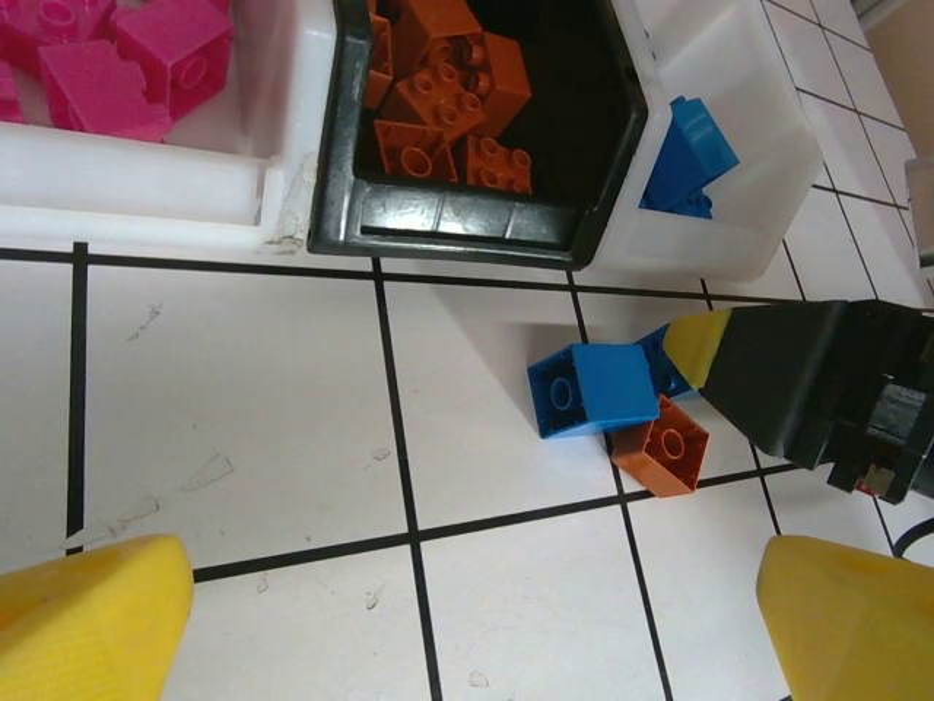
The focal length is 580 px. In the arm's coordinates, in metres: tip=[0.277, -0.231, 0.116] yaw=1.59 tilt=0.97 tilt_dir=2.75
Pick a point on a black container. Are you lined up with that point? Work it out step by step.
Black container: pixel (581, 123)
Spot straight below the gripper: (298, 579)
Gap right in the image ≈ 0.080 m
Gap up in the image ≈ 0.174 m
Image right, in the arm's axes = (cos(yaw), sin(yaw)) = (cos(1.59), sin(1.59)) = (-0.019, 1.000)
Image up, in the arm's axes = (-sin(yaw), cos(yaw)) = (-1.000, -0.019)
Move = gap right × image right + gap up × image up = 0.080 × (-0.019, 1.000) + 0.174 × (-1.000, -0.019) = (-0.176, 0.077) m
Target = tip + move = (0.277, -0.231) + (-0.176, 0.077) = (0.101, -0.154) m
Length of the move = √((-0.176)² + 0.077²) = 0.192 m
Lined up (within 0.02 m)? 0.192 ≥ 0.02, so no
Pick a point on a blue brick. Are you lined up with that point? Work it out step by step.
Blue brick: pixel (591, 387)
Spot straight below the gripper: (298, 579)
Gap right in the image ≈ 0.095 m
Gap up in the image ≈ 0.070 m
Image right, in the arm's axes = (cos(yaw), sin(yaw)) = (cos(1.59), sin(1.59)) = (-0.019, 1.000)
Image up, in the arm's axes = (-sin(yaw), cos(yaw)) = (-1.000, -0.019)
Move = gap right × image right + gap up × image up = 0.095 × (-0.019, 1.000) + 0.070 × (-1.000, -0.019) = (-0.072, 0.094) m
Target = tip + move = (0.277, -0.231) + (-0.072, 0.094) = (0.205, -0.137) m
Length of the move = √((-0.072)² + 0.094²) = 0.118 m
Lined up (within 0.02 m)? 0.118 ≥ 0.02, so no
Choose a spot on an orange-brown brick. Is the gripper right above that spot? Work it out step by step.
Orange-brown brick: pixel (488, 164)
Spot straight below the gripper: (298, 579)
Gap right in the image ≈ 0.055 m
Gap up in the image ≈ 0.166 m
Image right, in the arm's axes = (cos(yaw), sin(yaw)) = (cos(1.59), sin(1.59)) = (-0.019, 1.000)
Image up, in the arm's axes = (-sin(yaw), cos(yaw)) = (-1.000, -0.019)
Move = gap right × image right + gap up × image up = 0.055 × (-0.019, 1.000) + 0.166 × (-1.000, -0.019) = (-0.167, 0.052) m
Target = tip + move = (0.277, -0.231) + (-0.167, 0.052) = (0.110, -0.179) m
Length of the move = √((-0.167)² + 0.052²) = 0.175 m
Lined up (within 0.02 m)? 0.175 ≥ 0.02, so no
